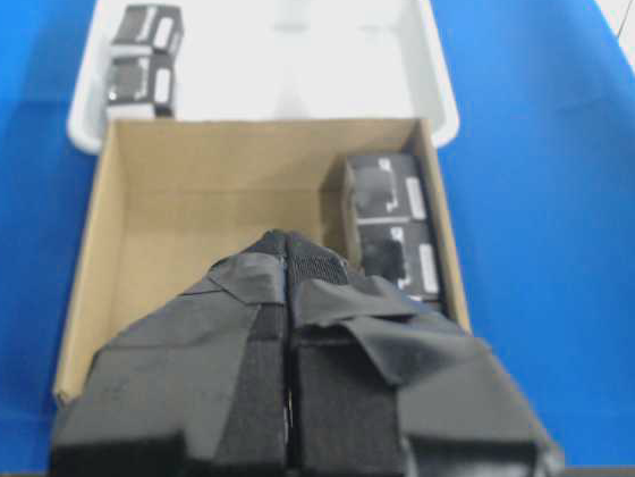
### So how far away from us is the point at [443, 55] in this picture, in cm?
59.5 cm

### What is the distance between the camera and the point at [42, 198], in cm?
48.2 cm

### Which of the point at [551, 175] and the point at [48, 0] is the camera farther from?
the point at [48, 0]

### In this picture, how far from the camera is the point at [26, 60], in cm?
56.8 cm

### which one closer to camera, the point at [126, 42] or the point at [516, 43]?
the point at [126, 42]

